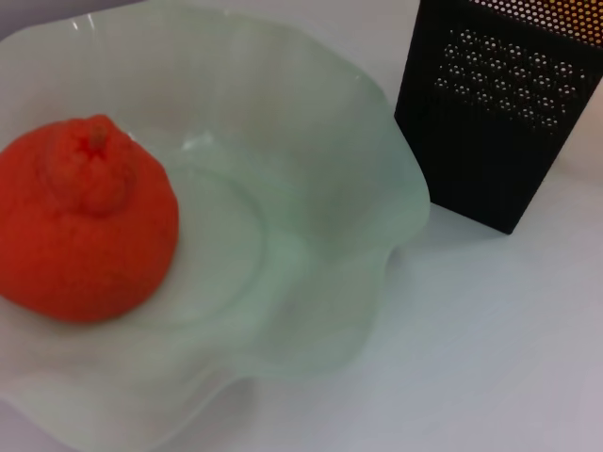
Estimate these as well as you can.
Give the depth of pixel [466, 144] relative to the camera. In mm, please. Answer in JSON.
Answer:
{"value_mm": 264}
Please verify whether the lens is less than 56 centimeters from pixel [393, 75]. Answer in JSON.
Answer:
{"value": true}
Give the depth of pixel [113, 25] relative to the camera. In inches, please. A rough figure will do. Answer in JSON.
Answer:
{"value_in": 11}
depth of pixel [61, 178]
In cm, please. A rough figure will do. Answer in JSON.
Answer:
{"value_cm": 21}
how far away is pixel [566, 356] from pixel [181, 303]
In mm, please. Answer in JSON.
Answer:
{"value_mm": 171}
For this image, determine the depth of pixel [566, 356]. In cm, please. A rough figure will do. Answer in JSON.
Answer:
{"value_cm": 25}
